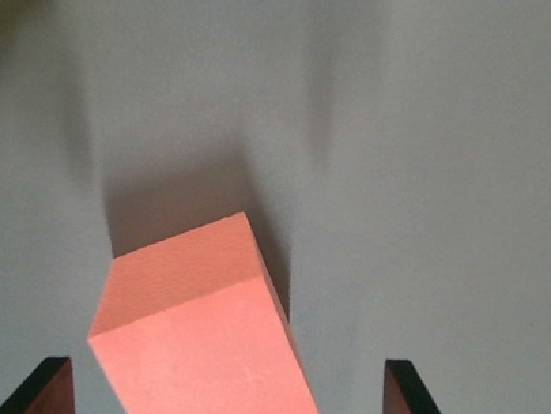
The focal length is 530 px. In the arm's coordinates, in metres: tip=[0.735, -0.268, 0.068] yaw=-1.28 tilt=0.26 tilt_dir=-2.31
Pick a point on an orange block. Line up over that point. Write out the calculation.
Orange block: at (206, 346)
Spot straight below the gripper: (225, 366)
Gap right in the picture ~ -0.006 m
Gap up in the picture ~ 0.008 m
Picture right, in the arm's axes = (cos(yaw), sin(yaw)) = (cos(-1.28), sin(-1.28)) = (0.287, -0.958)
Picture up, in the arm's axes = (-sin(yaw), cos(yaw)) = (0.958, 0.287)
Move = gap right * picture right + gap up * picture up = -0.006 * (0.287, -0.958) + 0.008 * (0.958, 0.287) = (0.006, 0.008) m
Target = tip + move = (0.735, -0.268) + (0.006, 0.008) = (0.741, -0.260) m
Length of the move = sqrt(0.006**2 + 0.008**2) = 0.010 m
Lined up before the move (within 0.02 m)? 0.010 < 0.02, so yes
